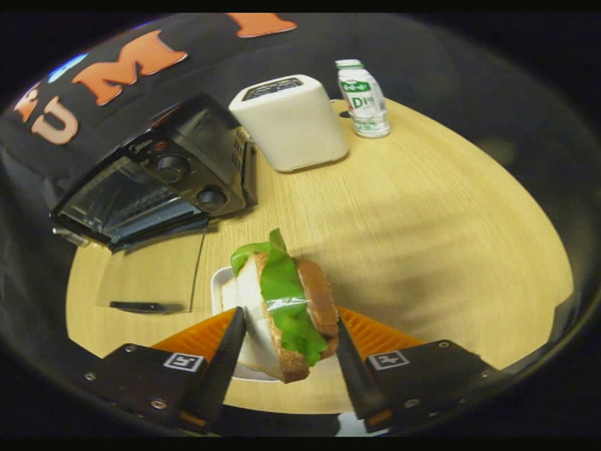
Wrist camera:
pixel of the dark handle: (146, 307)
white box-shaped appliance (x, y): (291, 121)
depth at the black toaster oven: 20.0 cm
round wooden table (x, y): (426, 239)
